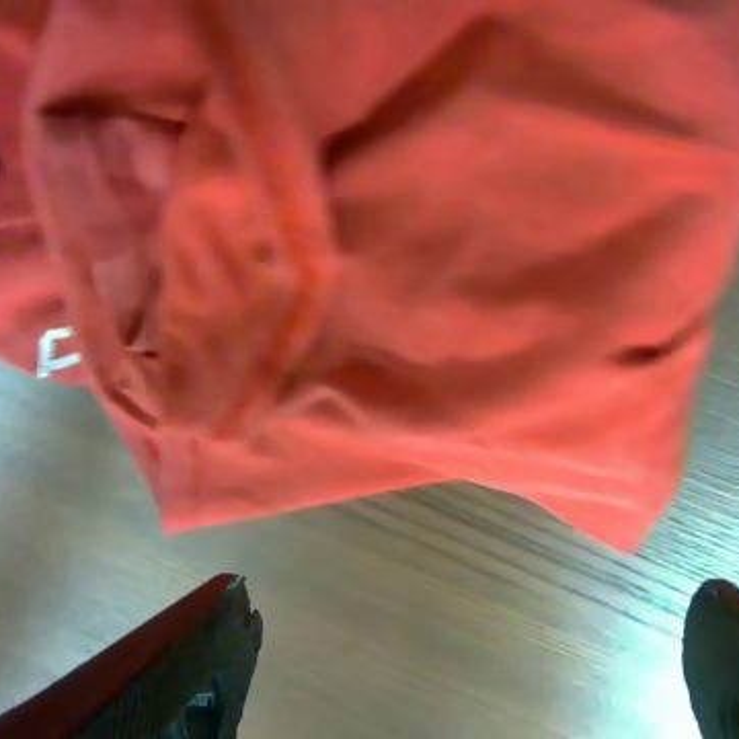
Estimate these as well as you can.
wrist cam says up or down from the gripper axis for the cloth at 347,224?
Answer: up
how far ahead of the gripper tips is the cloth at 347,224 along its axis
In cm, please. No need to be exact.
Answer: approximately 14 cm
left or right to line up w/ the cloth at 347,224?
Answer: left
